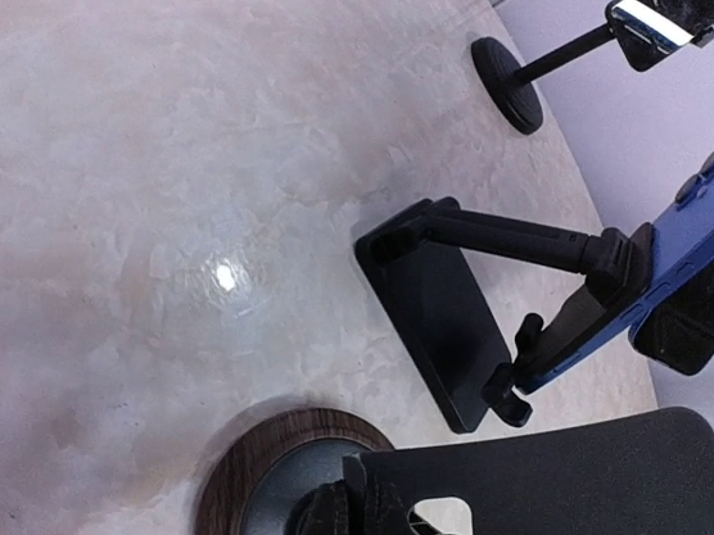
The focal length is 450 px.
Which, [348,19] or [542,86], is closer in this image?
[348,19]

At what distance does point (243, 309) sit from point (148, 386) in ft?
0.149

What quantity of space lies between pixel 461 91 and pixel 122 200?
294 millimetres

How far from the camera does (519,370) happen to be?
19.9 cm

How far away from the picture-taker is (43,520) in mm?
92

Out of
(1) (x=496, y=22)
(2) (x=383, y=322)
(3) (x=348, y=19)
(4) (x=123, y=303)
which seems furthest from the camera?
(1) (x=496, y=22)

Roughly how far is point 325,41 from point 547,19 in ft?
1.637

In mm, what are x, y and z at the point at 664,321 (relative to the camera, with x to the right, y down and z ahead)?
(177, 30, 219)

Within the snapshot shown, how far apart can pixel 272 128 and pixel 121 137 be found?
0.071 meters

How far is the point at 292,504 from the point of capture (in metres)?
0.146

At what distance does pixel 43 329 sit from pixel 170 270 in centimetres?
4.8

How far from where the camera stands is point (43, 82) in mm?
126

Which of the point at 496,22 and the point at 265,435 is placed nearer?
the point at 265,435

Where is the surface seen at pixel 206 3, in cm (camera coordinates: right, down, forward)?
(-7.3, -13.0, 18.9)

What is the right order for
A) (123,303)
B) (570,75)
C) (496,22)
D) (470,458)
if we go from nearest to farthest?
(470,458) < (123,303) < (496,22) < (570,75)

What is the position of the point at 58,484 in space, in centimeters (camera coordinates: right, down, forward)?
(-8.4, 6.1, 9.9)

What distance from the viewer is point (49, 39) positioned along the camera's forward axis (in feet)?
0.425

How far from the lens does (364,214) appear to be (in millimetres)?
220

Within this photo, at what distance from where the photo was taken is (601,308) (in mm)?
157

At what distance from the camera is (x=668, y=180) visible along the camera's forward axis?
53.1 cm

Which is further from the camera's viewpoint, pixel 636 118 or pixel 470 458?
pixel 636 118

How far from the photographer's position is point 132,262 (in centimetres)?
13.6

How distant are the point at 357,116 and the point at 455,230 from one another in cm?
9.0
